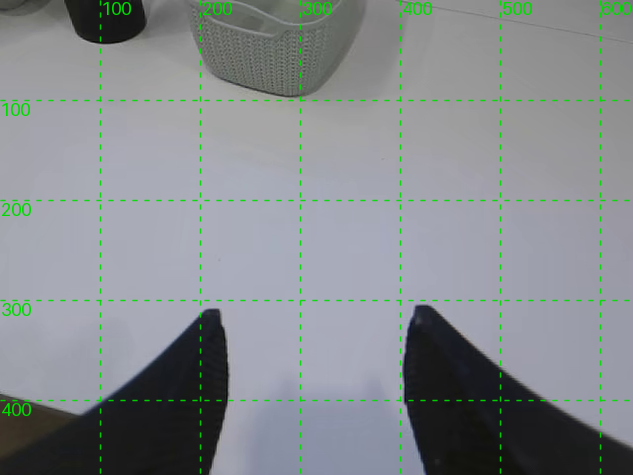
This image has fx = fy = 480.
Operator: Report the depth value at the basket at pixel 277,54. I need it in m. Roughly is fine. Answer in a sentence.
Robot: The basket at pixel 277,54 lies at roughly 0.46 m from the camera.
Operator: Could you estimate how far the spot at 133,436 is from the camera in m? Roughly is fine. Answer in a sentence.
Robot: The spot at 133,436 has a depth from the camera of 0.07 m.
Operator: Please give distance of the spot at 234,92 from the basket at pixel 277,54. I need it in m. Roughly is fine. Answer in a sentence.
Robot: The 3D distance between the spot at 234,92 and the basket at pixel 277,54 comes to 0.07 m.
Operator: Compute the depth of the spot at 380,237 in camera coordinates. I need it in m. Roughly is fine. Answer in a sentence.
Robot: From where the picture was taken, the spot at 380,237 is about 0.41 m away.
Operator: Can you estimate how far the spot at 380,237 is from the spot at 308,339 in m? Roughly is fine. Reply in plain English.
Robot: Straight-line distance, the spot at 308,339 to the spot at 380,237: 0.11 m.
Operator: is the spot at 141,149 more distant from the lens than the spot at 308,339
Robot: Yep.
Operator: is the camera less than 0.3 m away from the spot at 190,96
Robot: Nope.
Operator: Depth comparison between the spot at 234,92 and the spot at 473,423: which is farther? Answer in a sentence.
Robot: Comparing how far the spot at 234,92 and the spot at 473,423 are from the camera, the farther is the spot at 234,92.
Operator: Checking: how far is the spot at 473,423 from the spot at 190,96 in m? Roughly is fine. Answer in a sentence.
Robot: In the real scene, the spot at 473,423 and the spot at 190,96 are separated by 0.48 m, point to point.
